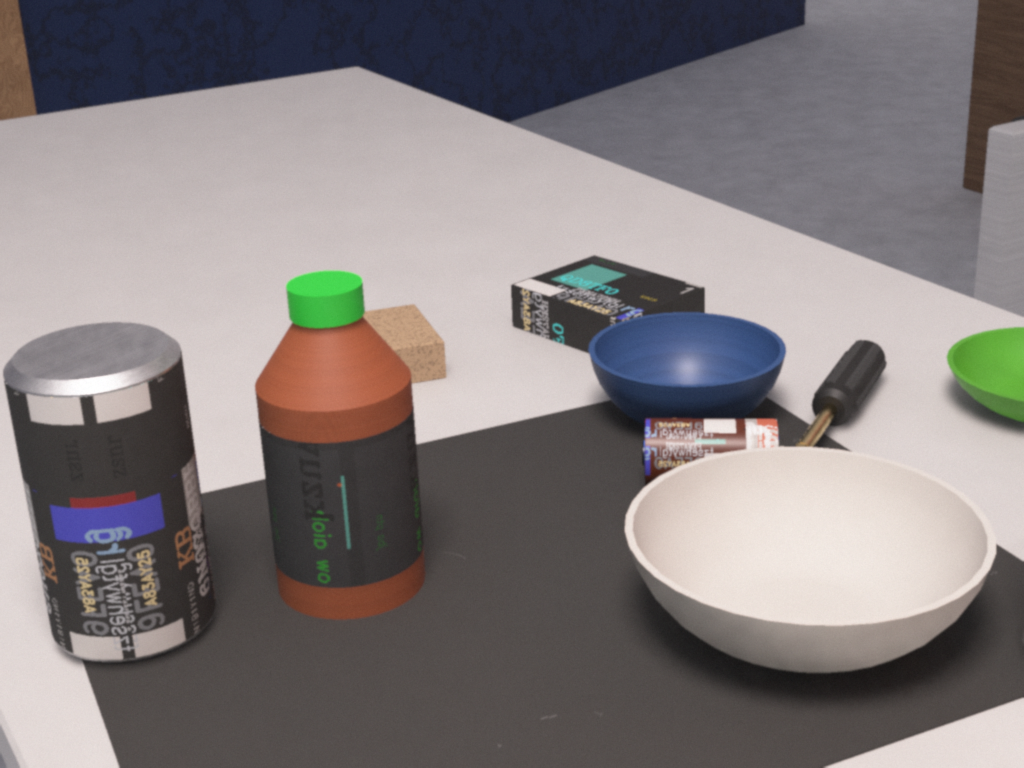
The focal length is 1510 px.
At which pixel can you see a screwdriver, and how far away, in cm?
(845,388), 75.9 cm

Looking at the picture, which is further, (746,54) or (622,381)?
(746,54)

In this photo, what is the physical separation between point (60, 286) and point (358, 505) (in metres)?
0.496

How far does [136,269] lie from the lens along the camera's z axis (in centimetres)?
104.0

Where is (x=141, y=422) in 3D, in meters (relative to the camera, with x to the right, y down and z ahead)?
(-0.137, 0.014, 0.556)

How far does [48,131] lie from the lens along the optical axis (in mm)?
1424

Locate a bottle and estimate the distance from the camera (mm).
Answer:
(340,457), 587 mm

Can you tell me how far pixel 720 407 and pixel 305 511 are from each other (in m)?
0.231

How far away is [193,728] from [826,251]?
611mm

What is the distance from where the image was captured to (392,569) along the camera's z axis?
616 mm

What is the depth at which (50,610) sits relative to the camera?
594 millimetres

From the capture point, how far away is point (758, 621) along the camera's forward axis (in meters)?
0.526

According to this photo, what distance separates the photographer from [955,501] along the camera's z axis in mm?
602

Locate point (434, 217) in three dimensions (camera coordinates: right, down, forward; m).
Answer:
(-0.058, -0.124, 1.125)

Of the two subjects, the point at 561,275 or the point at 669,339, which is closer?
the point at 669,339

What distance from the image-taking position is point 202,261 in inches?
41.37

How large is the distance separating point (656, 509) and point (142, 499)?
20.5 centimetres

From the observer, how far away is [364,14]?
3.755m
